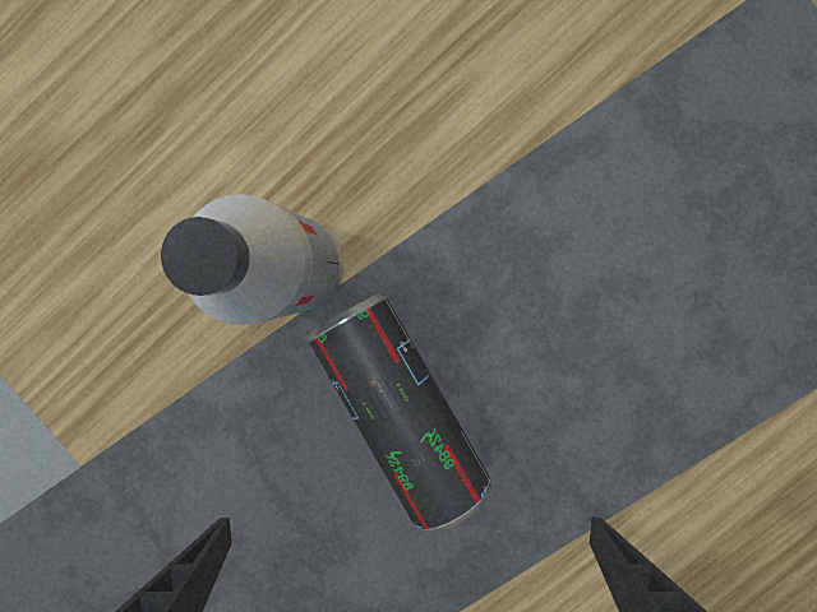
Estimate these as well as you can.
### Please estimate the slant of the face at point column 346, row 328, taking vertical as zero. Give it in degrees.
86

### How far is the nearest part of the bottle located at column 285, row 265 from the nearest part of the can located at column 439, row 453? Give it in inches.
0.5

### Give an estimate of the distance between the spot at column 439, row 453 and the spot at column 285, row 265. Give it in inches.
5.3

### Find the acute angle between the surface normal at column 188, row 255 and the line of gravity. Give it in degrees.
0

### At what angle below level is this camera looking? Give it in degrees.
85

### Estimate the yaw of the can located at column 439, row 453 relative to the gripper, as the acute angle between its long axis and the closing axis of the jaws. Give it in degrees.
60

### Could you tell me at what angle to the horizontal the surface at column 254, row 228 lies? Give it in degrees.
58

